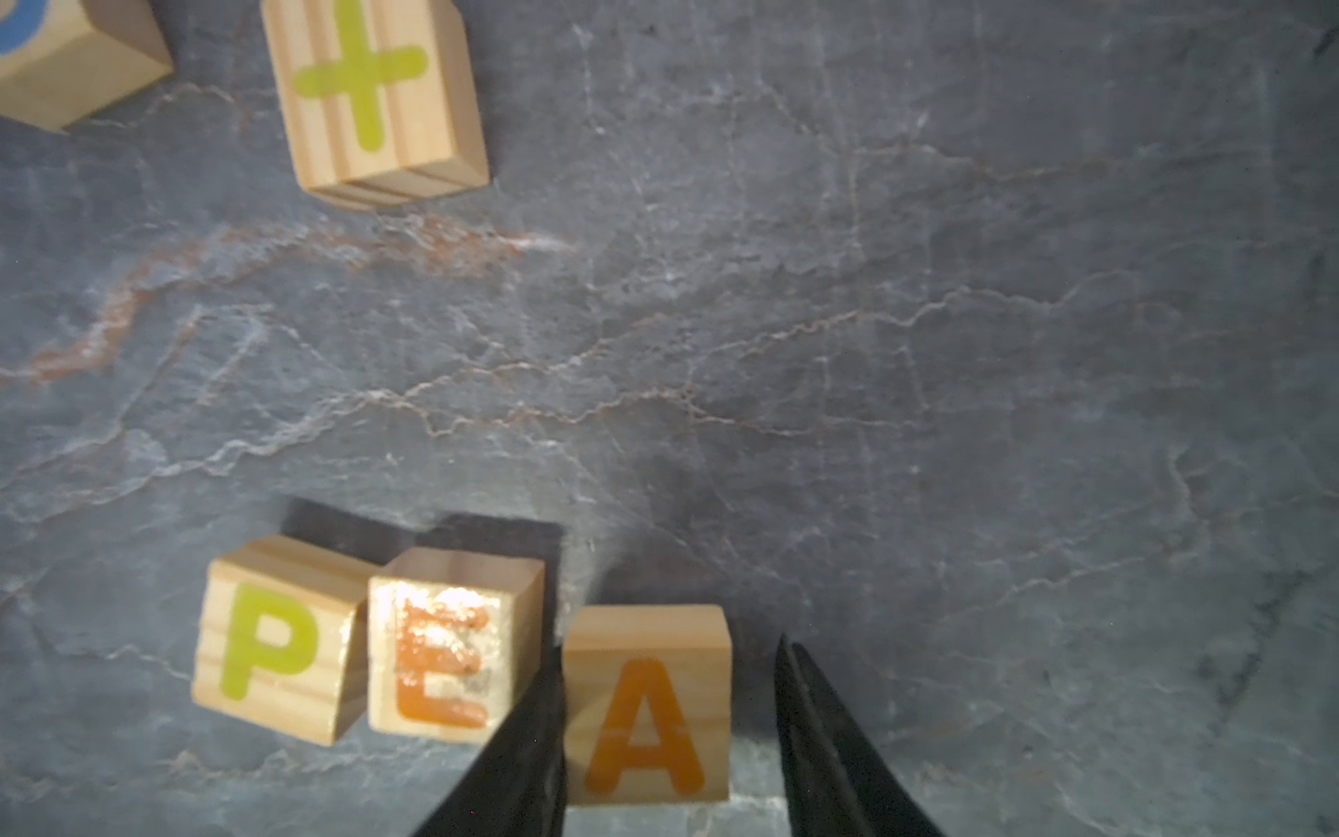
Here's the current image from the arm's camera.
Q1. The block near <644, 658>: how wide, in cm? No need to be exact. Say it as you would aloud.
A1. Three centimetres

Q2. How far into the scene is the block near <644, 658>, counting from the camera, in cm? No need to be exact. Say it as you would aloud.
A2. Eight centimetres

